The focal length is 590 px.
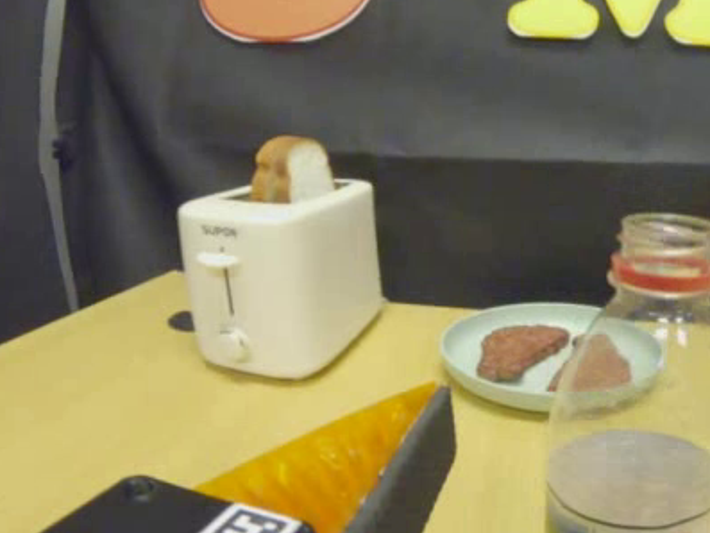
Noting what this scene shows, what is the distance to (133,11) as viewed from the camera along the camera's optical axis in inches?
30.53

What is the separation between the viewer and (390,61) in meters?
0.682

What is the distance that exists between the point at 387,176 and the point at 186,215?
11.96 inches

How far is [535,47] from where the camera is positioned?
0.627 metres

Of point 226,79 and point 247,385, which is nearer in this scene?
point 247,385

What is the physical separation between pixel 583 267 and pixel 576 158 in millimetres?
153

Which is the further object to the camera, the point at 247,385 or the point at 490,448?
the point at 247,385

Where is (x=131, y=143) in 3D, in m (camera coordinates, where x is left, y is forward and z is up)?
(0.354, 0.834, 0.185)

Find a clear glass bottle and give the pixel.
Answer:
(633, 451)

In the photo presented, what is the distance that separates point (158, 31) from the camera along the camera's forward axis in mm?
772

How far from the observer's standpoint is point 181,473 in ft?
1.219

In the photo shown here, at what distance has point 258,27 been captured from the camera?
727 millimetres

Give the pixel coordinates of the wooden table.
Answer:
(42, 417)

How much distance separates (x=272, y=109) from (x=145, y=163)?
0.778ft

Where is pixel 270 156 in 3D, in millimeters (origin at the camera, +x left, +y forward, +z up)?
(81, 529, 109)

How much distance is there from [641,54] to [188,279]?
1.885ft

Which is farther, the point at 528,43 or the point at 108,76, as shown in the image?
the point at 108,76

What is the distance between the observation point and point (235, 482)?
0.112 metres

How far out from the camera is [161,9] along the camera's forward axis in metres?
0.764

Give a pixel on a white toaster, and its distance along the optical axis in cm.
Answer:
(278,278), 46.9 cm

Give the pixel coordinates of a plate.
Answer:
(467,360)
